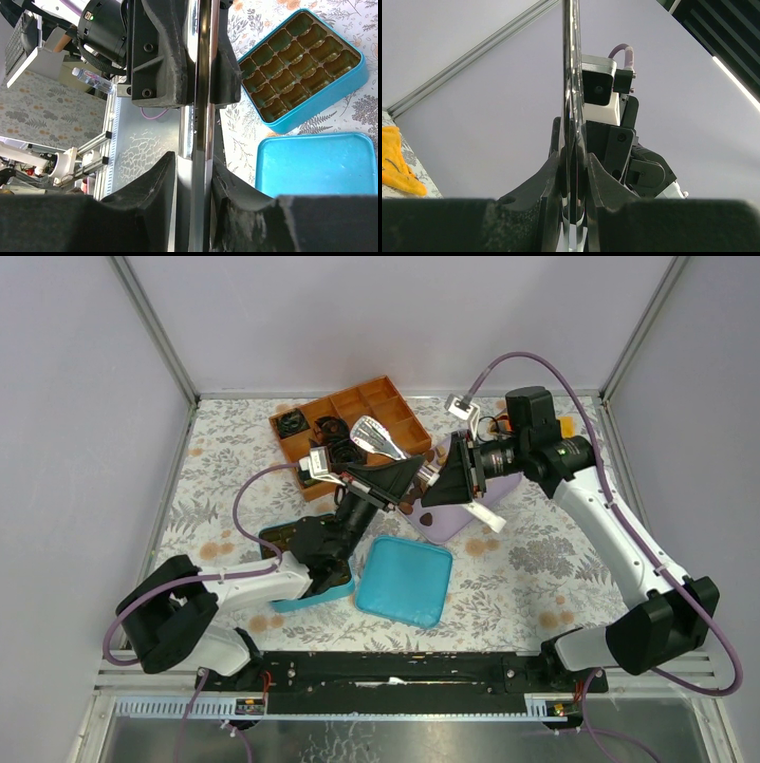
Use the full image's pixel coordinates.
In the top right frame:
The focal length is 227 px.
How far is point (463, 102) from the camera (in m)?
0.767
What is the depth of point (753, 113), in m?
0.739
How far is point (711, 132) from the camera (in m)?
0.732
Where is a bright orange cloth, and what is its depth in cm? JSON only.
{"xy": [385, 157], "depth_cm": 52.6}
